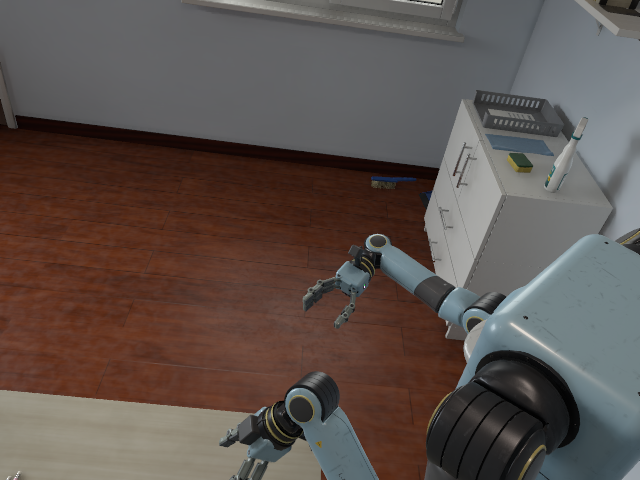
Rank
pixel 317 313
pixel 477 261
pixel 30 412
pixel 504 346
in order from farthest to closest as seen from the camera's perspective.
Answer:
1. pixel 317 313
2. pixel 477 261
3. pixel 30 412
4. pixel 504 346

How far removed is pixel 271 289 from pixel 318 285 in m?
1.34

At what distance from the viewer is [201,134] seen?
3327mm

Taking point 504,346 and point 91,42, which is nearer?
point 504,346

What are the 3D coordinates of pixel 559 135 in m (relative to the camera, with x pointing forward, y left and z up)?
(2.382, -1.061, 0.463)

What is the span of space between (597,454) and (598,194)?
5.498 ft

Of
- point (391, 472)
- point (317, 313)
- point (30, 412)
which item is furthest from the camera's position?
point (317, 313)

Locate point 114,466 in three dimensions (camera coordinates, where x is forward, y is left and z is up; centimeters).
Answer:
(105.3, 40.3, -44.4)

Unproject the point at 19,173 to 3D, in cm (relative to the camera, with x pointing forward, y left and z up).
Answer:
(297.5, 166.4, 36.8)

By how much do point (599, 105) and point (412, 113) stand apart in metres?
1.21

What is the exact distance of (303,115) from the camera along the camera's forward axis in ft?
10.60

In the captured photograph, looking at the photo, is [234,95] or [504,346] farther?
[234,95]

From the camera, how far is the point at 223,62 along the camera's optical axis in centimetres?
303.4

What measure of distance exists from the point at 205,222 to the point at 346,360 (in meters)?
1.11

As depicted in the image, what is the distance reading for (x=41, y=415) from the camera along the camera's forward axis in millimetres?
1114

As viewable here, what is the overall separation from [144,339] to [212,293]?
378mm

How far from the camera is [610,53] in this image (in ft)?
6.98

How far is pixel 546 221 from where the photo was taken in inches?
79.19

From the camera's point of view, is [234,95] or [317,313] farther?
[234,95]

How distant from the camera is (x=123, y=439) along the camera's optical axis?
1.10 meters

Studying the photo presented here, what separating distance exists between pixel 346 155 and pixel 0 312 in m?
2.07

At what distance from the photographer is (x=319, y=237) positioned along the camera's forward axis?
2886mm

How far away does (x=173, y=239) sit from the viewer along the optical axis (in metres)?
2.72
